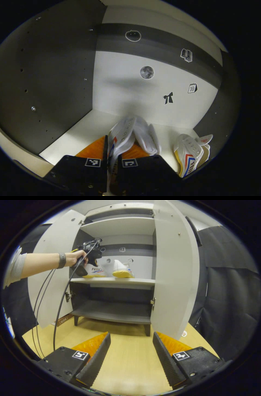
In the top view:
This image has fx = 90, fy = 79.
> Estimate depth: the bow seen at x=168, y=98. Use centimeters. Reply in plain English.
Seen from the camera, the bow seen at x=168, y=98 lies at a depth of 26 cm.
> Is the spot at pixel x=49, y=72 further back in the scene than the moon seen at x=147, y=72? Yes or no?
No
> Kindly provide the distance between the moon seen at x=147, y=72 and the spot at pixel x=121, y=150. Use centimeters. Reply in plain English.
distance from the moon seen at x=147, y=72 to the spot at pixel x=121, y=150 is roughly 21 cm
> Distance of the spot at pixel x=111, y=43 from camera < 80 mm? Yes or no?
No
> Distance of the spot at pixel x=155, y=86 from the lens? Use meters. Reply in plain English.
From where the picture was taken, the spot at pixel x=155, y=86 is about 0.24 m away.
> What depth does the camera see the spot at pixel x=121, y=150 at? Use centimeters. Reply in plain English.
The camera is separated from the spot at pixel x=121, y=150 by 8 cm.
